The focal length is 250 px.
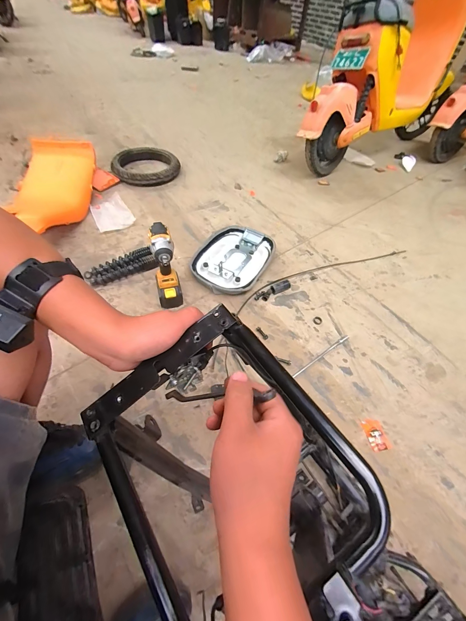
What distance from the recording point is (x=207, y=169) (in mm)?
1517

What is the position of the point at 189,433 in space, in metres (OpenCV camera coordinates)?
(-0.110, 0.313, 0.638)

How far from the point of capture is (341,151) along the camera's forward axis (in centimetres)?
154.3

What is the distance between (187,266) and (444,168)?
1.99m

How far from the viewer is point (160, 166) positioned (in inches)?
59.46

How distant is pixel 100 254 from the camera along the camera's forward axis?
1005 mm

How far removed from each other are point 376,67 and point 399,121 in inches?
18.60

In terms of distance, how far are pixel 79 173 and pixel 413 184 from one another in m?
1.91

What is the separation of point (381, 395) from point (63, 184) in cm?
155.1

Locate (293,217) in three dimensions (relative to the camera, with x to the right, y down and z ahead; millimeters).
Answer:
(306, -471, 1279)

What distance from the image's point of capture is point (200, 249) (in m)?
1.01

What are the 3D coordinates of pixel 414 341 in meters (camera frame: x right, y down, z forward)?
(0.618, 0.106, 0.855)

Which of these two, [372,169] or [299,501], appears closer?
[299,501]

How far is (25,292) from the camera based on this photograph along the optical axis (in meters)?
0.26

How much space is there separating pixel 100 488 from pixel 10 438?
33.8 cm

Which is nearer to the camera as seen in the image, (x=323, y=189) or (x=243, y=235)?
(x=243, y=235)

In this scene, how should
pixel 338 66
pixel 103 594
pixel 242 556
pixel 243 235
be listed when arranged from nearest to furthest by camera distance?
pixel 242 556 → pixel 103 594 → pixel 243 235 → pixel 338 66

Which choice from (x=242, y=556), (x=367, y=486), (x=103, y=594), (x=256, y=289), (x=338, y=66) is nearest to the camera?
(x=242, y=556)

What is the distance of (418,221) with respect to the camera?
4.278 ft

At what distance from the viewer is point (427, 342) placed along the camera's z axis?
0.85 meters

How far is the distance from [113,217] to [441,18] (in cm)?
221.1

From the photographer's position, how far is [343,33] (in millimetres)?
1254

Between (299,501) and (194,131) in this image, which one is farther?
(194,131)
